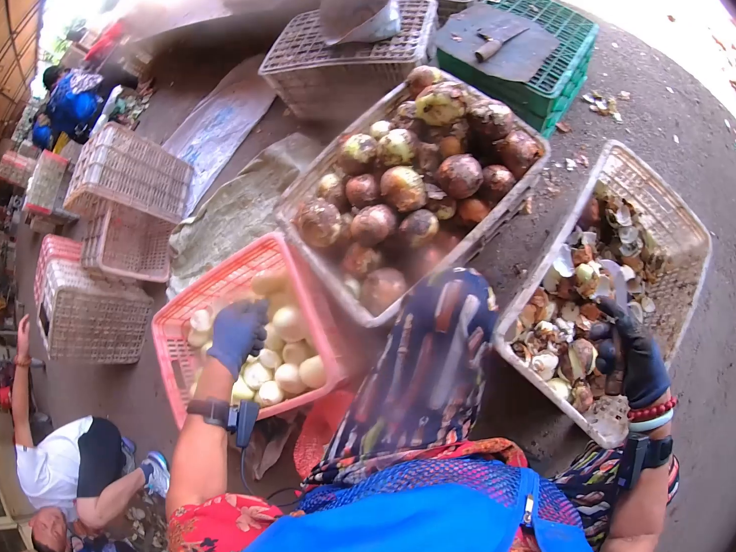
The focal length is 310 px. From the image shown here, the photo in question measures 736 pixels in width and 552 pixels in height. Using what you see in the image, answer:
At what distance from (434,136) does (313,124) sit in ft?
2.02

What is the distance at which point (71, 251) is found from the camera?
2.922 ft

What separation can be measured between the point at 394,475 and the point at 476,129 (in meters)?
0.58

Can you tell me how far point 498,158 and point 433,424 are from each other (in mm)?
493

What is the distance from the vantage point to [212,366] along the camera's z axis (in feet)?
1.19

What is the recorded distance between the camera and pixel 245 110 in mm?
1147

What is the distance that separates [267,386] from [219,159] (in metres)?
0.96

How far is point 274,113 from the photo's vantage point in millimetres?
1087

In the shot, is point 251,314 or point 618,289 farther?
point 251,314

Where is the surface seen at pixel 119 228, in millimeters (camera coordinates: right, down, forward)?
(-1091, -224, 1020)

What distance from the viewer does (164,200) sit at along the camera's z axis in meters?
1.01

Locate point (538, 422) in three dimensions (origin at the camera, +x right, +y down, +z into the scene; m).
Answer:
(0.453, 0.373, 0.647)

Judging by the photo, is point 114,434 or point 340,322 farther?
point 114,434

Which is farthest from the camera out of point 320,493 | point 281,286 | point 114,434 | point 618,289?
point 114,434

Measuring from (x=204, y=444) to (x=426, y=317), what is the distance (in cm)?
30.7

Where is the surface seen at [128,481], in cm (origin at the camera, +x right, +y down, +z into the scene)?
(-99.4, 86.5, 76.9)

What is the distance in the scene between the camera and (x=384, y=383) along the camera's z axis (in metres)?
0.34

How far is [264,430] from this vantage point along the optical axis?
34.30 inches

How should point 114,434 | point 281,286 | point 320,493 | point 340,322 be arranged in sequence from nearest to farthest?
point 320,493 < point 340,322 < point 281,286 < point 114,434

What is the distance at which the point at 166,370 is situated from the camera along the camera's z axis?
0.69 m

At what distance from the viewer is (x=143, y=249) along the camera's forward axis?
3.763ft

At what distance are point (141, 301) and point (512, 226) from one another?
54.76 inches
